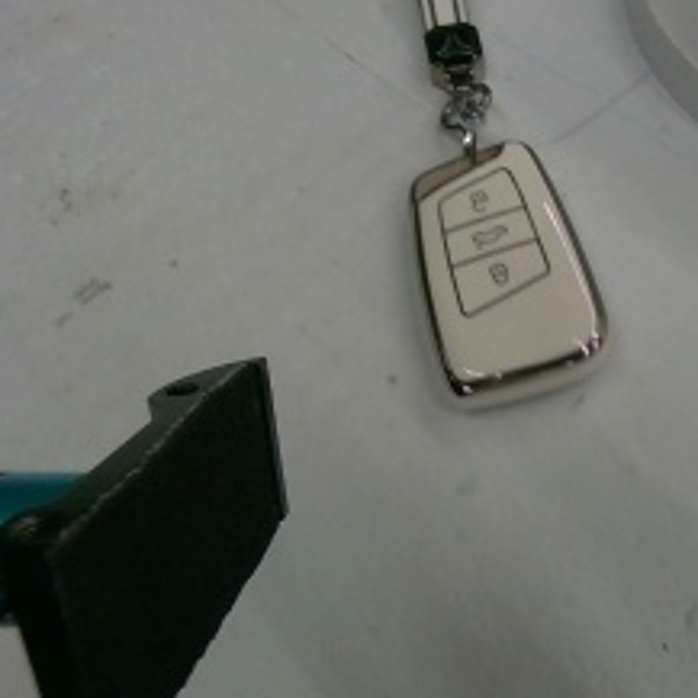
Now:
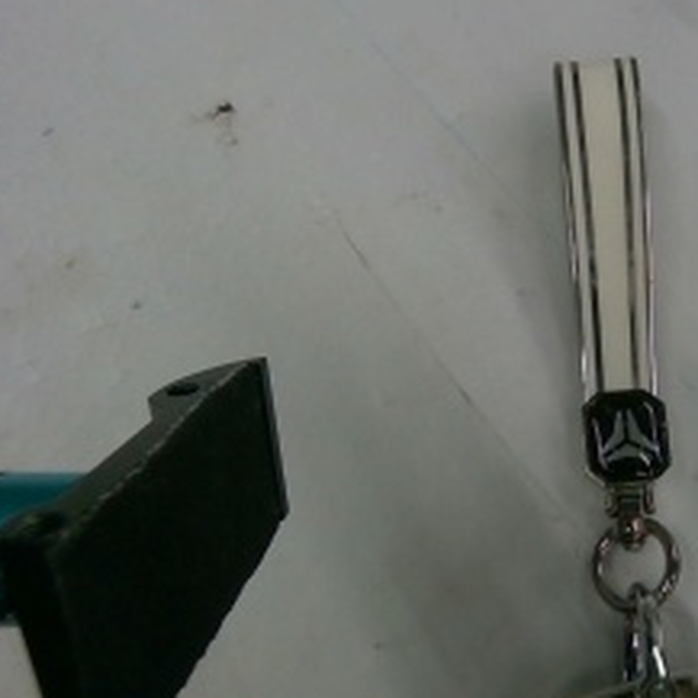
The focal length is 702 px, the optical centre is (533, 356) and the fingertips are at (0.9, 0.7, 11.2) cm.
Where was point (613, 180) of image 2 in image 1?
out of view
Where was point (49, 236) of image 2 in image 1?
[40, 3]
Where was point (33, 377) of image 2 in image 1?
[34, 81]
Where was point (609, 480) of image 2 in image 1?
[445, 65]
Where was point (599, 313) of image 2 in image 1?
out of view
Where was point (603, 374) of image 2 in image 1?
[436, 17]
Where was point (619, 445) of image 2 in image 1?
[449, 49]
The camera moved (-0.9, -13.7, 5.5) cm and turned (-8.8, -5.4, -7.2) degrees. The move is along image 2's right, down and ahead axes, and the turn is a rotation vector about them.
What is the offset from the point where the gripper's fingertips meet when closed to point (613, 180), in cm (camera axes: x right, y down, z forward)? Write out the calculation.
Match in image 1: out of view, so can't triangulate
Depth ≈ 13.8 cm
Right of the camera = (x - centre x) × depth / focal length = (613 - 533) × 13.8 / 702 = 1.6 cm
Down from the camera = (y - centre y) × depth / focal length = (180 - 356) × 13.8 / 702 = -3.5 cm
From the fingertips = (right, down, depth) - fingertips = (1.6, -3.5, 13.8) - (0.9, 0.7, 11.2) = (0.7, -4.2, 2.6) cm
If I closed now, would that point be between the fingertips? no
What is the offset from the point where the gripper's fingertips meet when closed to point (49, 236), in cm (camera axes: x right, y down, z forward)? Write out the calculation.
Match in image 1: (40, 3)
Lens distortion: small
Corrected for the turn = (40, 3) rotated by (8.8, 5.4, 7.2) degrees = (146, -178)
Parallax in y = -178 - 236 = -414 px
Pixels from centre = -178 - 356 = -534 px
Depth = (focal length × move down - pixels from centre × move ahead) / parallax = (702 × (-13.7) - (-534) × 5.5) / (-414) = (-9617.4 - (-2937)) / (-414) = -6680.4 / (-414) = 16.1 cm
Right of the camera = (x - centre x) × depth / focal length = (49 - 533) × 16.1 / 702 = -11.1 cm
Down from the camera = (y - centre y) × depth / focal length = (236 - 356) × 16.1 / 702 = -2.8 cm
From the fingertips = (right, down, depth) - fingertips = (-11.1, -2.8, 16.1) - (0.9, 0.7, 11.2) = (-12.0, -3.5, 4.9) cm
If I closed now, would that point be between the fingertips? no
